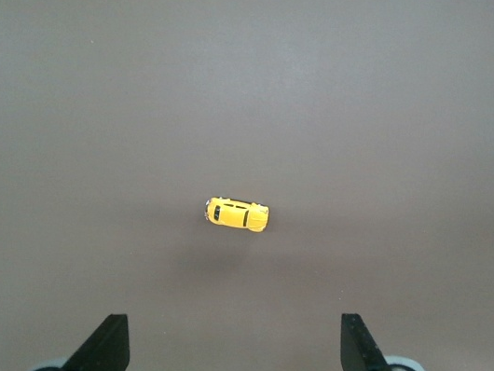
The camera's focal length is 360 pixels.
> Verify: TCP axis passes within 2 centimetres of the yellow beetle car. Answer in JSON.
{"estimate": false}
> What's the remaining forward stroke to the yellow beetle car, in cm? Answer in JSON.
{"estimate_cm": 44.4}
